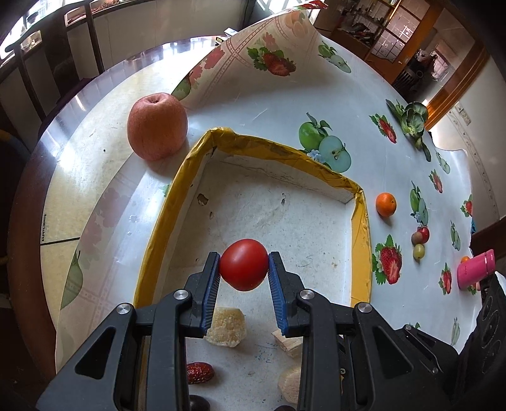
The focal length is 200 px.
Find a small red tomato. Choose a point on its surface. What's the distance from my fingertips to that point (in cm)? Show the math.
Where the fingertips would meet: pixel (242, 258), depth: about 13.1 cm
Small red tomato: pixel (243, 265), depth: about 10.7 cm
Forward = object depth - fingertip depth = 10.7 - 13.1 = -2.4 cm
Right of the fingertips: about 0.1 cm
Down from the fingertips: about -0.2 cm
Straight-line distance = sqrt(forward^2 + right^2 + down^2) = sqrt((-2.4)^2 + 0.1^2 + (-0.2)^2) = 2.4 cm
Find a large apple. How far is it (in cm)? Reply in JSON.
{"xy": [157, 126], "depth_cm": 16.1}
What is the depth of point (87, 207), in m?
0.190
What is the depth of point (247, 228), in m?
0.188
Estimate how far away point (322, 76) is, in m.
0.284
